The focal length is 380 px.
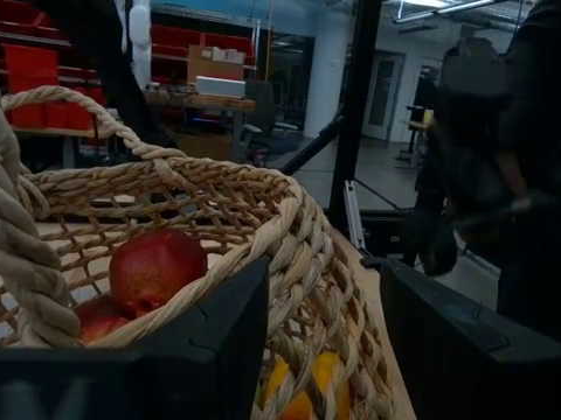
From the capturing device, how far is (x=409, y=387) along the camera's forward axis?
85mm

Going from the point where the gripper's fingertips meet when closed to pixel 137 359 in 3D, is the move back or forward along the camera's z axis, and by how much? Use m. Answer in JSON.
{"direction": "back", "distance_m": 0.073}

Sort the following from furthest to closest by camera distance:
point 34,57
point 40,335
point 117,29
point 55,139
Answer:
point 55,139 > point 34,57 > point 117,29 > point 40,335

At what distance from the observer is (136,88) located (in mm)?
618

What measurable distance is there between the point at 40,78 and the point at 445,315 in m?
2.387

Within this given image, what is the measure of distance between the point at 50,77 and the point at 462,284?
264.1 centimetres

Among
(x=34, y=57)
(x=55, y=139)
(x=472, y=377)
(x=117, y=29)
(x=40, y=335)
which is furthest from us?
(x=55, y=139)

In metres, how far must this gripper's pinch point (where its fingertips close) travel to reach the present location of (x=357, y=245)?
0.677

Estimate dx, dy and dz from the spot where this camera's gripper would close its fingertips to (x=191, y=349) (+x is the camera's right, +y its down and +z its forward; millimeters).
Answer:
(-28, 1, -50)

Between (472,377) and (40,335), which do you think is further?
(40,335)

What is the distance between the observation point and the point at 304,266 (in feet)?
0.470

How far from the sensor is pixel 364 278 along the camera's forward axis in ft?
2.081

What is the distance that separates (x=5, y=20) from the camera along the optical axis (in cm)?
394.3

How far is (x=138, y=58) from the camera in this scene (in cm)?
227.0

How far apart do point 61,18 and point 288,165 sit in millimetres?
440

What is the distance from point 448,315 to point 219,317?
43 mm

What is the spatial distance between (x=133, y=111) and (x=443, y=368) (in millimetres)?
647

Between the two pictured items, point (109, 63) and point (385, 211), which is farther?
point (385, 211)

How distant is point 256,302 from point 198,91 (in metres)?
2.475

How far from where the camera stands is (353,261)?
2.270 ft

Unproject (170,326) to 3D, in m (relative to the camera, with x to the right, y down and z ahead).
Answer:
(-0.019, 0.020, 0.067)

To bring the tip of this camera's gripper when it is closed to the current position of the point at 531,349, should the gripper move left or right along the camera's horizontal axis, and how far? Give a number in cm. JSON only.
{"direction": "right", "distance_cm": 2.4}

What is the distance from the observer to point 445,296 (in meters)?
0.078

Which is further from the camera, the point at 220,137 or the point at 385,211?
the point at 220,137

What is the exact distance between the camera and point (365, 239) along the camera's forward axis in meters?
0.856

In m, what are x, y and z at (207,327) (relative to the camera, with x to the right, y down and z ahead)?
(-0.013, 0.021, 0.066)

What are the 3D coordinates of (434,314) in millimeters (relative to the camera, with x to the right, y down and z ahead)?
(30, 21, 73)
